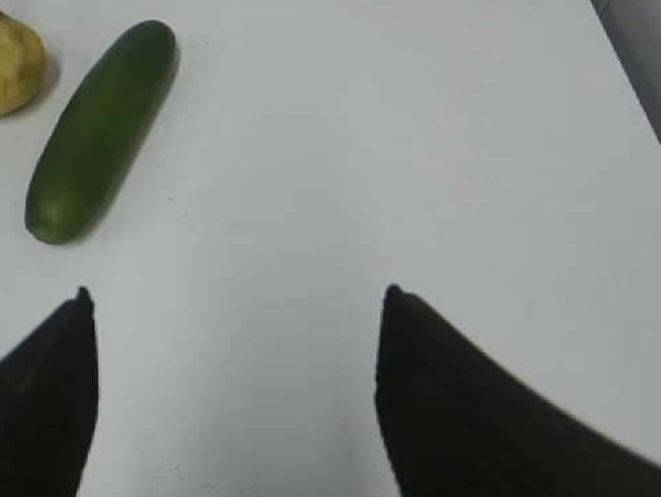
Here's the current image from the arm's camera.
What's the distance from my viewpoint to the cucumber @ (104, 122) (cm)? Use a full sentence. From the viewpoint of this photo, the cucumber @ (104, 122) is 39.6 cm away.
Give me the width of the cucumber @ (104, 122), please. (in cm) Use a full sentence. The width across the cucumber @ (104, 122) works out to 4.9 cm.
